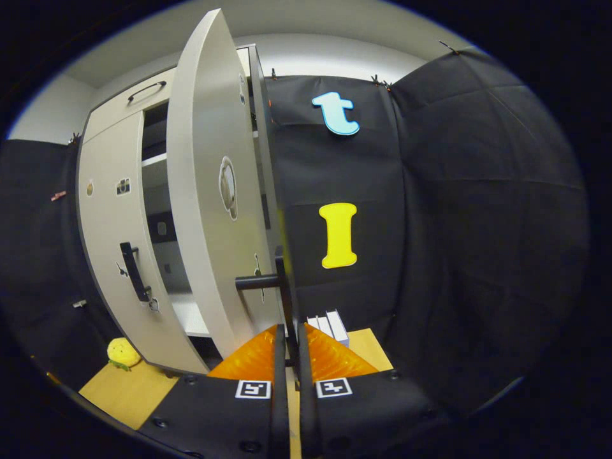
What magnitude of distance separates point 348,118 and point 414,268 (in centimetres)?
58.8

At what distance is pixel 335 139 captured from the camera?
1.741 ft

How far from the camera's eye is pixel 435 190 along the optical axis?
535 mm

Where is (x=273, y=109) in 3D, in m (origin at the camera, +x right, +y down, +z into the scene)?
(-0.082, -0.391, 0.486)

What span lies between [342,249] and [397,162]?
0.374 meters

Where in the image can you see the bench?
(122, 392)

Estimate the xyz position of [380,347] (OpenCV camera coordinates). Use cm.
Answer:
(19.1, 32.3, 39.6)

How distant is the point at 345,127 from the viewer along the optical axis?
20.87 inches

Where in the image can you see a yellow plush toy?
[122, 352]

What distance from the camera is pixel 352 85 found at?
52.5 cm

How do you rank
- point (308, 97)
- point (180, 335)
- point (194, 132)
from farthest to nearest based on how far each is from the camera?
point (308, 97) → point (180, 335) → point (194, 132)

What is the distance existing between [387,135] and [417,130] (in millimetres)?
111

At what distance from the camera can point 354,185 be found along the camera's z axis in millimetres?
562

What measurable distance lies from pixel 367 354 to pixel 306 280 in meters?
0.290

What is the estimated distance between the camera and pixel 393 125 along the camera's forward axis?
22.43 inches

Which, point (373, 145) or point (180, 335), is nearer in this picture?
point (180, 335)

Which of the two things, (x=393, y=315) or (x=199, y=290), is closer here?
(x=199, y=290)

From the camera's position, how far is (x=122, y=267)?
214 millimetres

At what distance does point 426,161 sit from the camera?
0.534m
